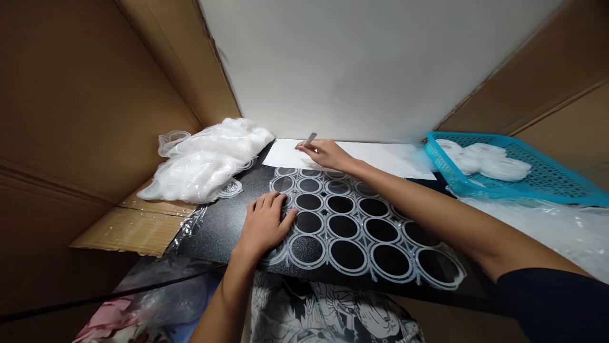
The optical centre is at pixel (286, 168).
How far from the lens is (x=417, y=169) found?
16.81 inches

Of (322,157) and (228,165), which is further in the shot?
(228,165)

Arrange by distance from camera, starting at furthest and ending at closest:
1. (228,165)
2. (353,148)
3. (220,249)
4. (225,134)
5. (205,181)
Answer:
(353,148) → (225,134) → (228,165) → (205,181) → (220,249)

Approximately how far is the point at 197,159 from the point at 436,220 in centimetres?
48.7

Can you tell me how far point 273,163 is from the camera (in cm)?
46.7

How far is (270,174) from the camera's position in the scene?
434mm

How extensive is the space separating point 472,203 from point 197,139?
64.3 cm

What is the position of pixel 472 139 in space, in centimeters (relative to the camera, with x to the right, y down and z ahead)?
(54.7, -11.2, 43.6)

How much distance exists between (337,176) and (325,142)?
14.7cm

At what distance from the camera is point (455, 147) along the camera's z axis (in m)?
0.424

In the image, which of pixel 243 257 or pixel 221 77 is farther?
pixel 221 77

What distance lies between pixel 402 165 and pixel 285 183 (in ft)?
1.200

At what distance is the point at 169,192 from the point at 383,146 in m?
0.672

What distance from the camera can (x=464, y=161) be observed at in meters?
0.388

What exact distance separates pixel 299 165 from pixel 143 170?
0.422m

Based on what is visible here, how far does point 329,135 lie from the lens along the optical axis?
0.548m

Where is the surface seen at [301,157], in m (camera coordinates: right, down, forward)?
(0.051, -0.049, 0.488)

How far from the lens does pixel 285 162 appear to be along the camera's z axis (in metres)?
0.470

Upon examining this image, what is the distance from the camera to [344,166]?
0.300 m

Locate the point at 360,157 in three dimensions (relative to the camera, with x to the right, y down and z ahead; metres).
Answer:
(0.258, -0.051, 0.515)

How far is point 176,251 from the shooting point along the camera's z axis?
0.293m

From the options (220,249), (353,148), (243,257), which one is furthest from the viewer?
(353,148)
